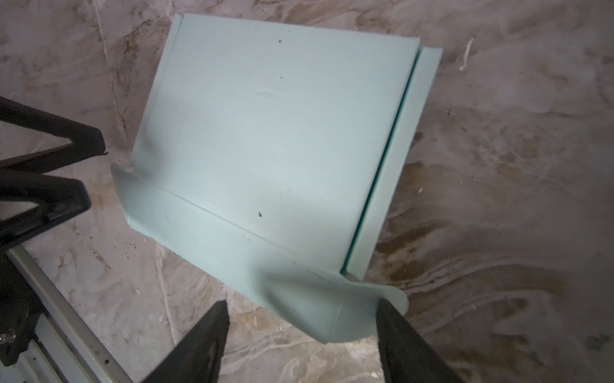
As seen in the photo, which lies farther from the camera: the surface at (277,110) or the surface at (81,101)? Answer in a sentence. The surface at (81,101) is more distant.
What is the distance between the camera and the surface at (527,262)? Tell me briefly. Approximately 107 mm.
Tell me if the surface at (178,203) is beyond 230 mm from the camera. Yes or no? no
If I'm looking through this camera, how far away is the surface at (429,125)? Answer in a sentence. It's roughly 126 mm from the lens.
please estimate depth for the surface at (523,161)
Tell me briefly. Around 111 mm.
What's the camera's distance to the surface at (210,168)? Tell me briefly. 119 mm from the camera.
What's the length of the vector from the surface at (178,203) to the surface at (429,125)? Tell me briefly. 152 mm or so.
